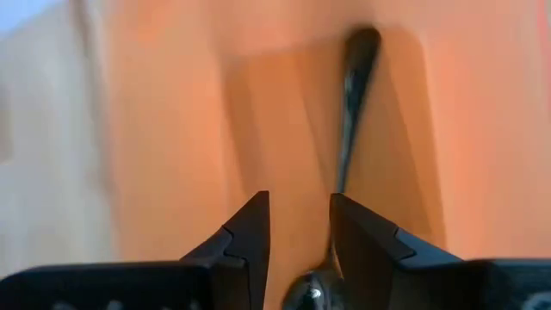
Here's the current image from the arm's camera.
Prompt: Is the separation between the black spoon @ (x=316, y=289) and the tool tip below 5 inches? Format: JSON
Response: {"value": true}

